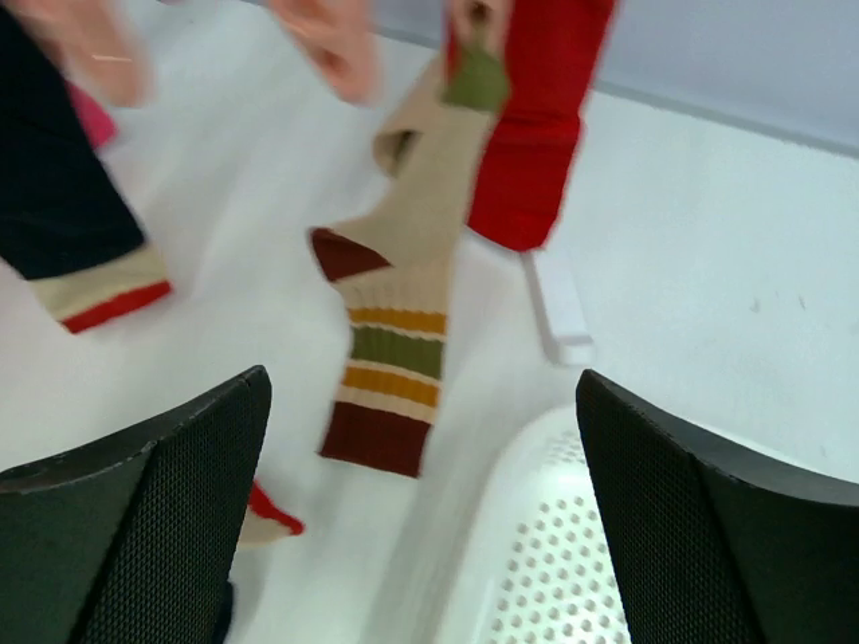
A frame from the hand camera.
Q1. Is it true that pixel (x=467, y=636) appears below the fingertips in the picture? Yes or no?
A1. Yes.

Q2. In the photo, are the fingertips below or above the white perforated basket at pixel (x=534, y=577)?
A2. Above.

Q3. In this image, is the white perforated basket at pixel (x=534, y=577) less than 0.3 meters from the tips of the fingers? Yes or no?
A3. Yes.

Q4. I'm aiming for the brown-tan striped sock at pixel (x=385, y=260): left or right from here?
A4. Left.

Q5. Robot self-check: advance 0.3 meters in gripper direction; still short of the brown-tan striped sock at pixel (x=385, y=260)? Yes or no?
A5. No.

